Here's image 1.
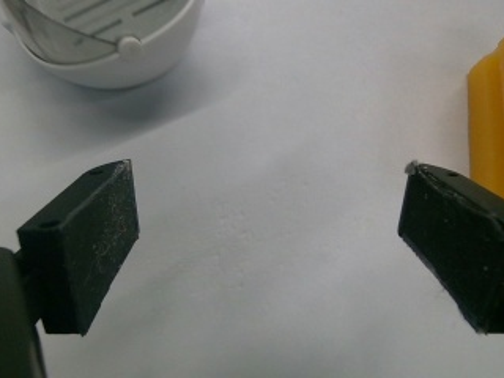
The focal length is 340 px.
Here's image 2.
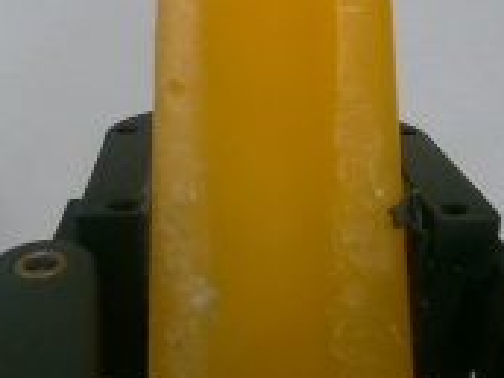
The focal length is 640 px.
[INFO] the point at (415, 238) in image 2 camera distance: 8.3 centimeters.
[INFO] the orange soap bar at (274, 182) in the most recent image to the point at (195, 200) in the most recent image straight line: 1.0 centimeters.
